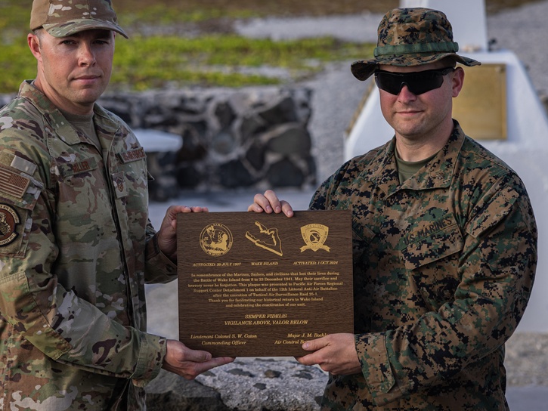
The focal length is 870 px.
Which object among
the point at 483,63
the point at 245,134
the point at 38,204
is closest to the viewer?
the point at 38,204

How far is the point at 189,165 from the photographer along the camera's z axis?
357 inches

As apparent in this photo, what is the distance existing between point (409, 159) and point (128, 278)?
86 centimetres

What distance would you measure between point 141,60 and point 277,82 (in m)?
2.91

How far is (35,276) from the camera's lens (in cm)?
214

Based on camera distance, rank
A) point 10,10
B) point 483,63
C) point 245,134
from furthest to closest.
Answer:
point 10,10
point 245,134
point 483,63

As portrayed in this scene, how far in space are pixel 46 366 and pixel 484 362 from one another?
1156 millimetres

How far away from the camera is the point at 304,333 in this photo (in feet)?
8.01

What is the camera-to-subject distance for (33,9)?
7.57 feet

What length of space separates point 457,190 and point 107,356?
3.32 feet

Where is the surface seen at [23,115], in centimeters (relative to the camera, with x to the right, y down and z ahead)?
(-65, -23, 225)

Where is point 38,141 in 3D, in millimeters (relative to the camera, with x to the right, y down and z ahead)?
(-604, -163, 2213)

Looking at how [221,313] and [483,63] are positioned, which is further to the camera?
[483,63]

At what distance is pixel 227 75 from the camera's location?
11.1 meters

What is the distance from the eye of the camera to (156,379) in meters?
3.13

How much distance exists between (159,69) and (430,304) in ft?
33.3

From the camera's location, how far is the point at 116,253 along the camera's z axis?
7.82ft

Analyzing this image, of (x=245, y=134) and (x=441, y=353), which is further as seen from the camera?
(x=245, y=134)

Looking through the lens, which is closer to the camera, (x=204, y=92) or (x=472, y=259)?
(x=472, y=259)

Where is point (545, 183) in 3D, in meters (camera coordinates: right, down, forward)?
(1.65, -0.13, 5.39)

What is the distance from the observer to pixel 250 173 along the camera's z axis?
9.13 m

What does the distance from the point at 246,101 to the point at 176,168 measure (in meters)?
1.00

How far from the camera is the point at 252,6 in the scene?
66.2 feet
